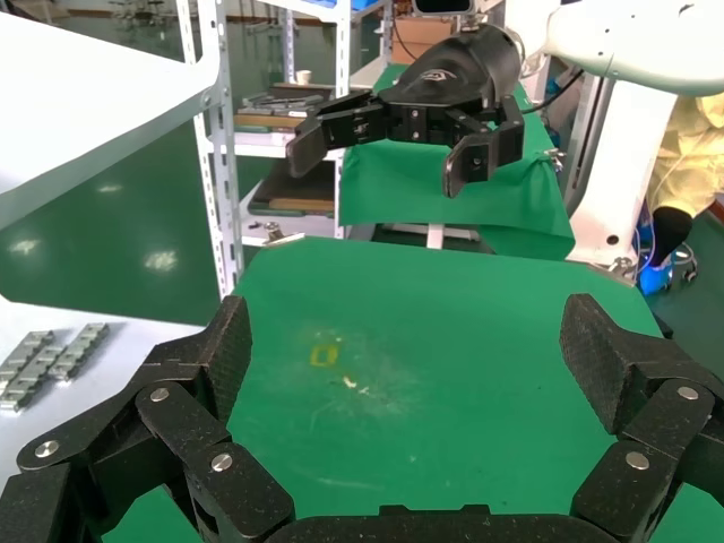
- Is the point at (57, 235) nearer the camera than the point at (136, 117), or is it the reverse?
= point at (136, 117)
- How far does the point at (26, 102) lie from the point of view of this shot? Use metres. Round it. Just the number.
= 0.5
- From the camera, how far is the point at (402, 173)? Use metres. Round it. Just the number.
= 1.4
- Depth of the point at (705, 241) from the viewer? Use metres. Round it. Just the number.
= 3.0
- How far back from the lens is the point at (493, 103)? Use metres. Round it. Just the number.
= 0.3
